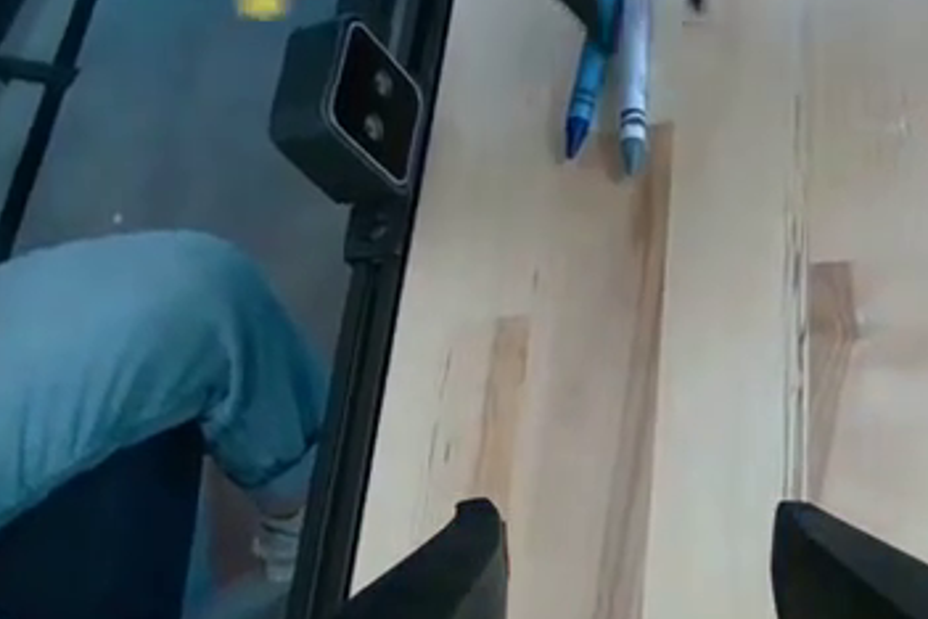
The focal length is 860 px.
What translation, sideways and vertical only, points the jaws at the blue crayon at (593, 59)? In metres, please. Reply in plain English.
0.003 meters left and 0.059 meters up in the gripper's own frame.
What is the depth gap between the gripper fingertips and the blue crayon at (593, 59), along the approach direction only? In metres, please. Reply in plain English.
Around 0.228 meters forward.
